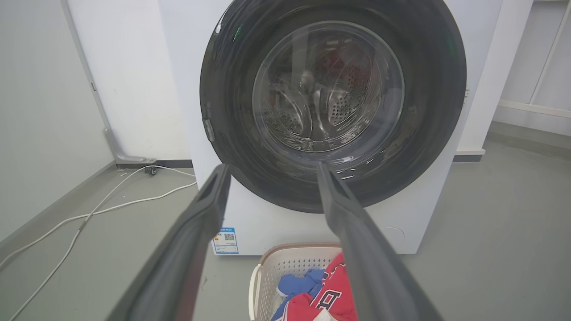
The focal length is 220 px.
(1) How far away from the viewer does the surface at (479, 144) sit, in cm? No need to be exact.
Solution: 110 cm
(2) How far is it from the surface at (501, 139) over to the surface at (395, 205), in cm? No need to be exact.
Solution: 139 cm
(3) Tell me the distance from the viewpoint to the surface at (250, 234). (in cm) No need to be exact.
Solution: 61 cm
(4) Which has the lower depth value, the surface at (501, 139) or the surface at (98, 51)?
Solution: the surface at (98, 51)
